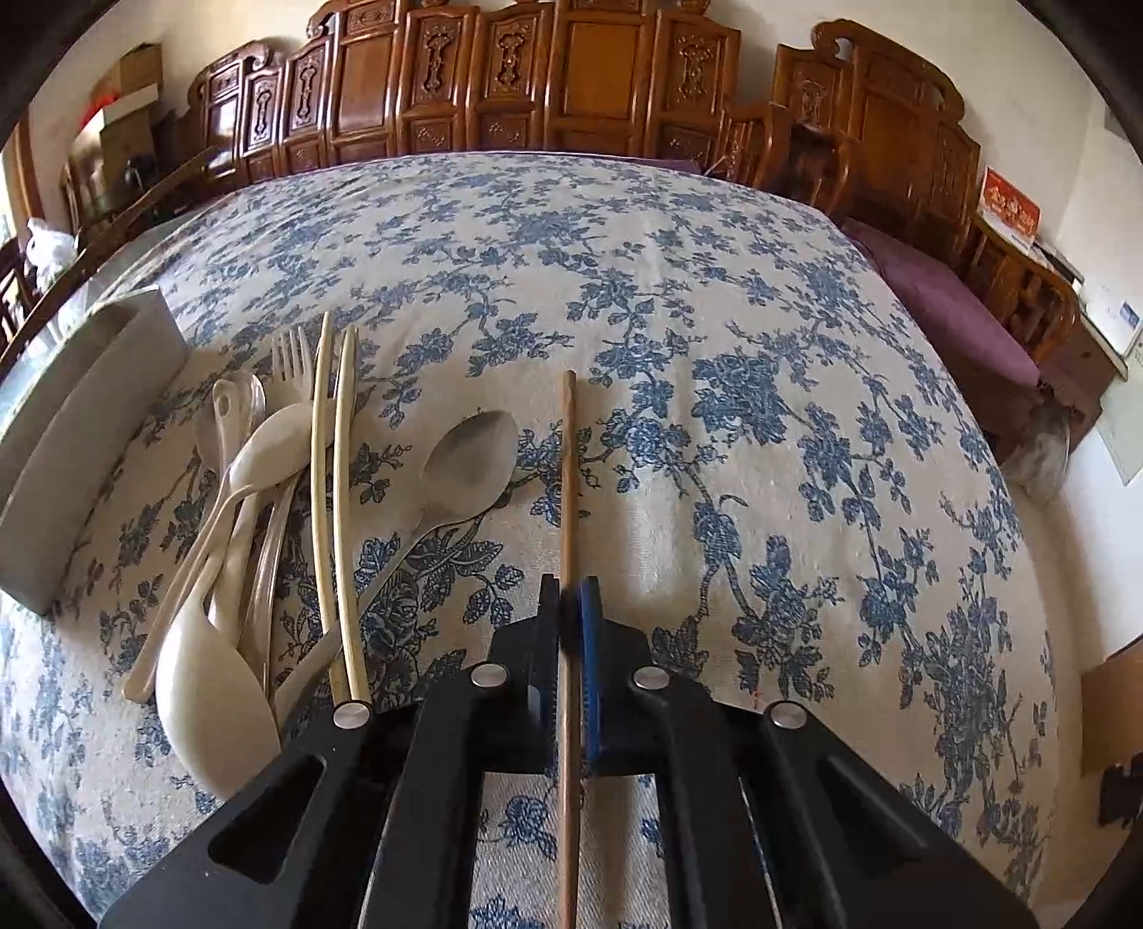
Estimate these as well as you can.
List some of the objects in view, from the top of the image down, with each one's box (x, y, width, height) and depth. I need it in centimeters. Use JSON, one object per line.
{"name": "metal fork", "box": [238, 327, 76, 370], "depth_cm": 17.9}
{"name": "metal spoon", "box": [208, 370, 58, 275], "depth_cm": 10.7}
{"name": "metal spoon", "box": [214, 371, 52, 107], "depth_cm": 16.0}
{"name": "white plastic spoon", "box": [123, 402, 188, 301], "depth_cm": 13.7}
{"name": "metal spoon", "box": [194, 402, 35, 73], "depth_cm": 16.5}
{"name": "metal spoon", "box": [273, 411, 246, 320], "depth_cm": 14.7}

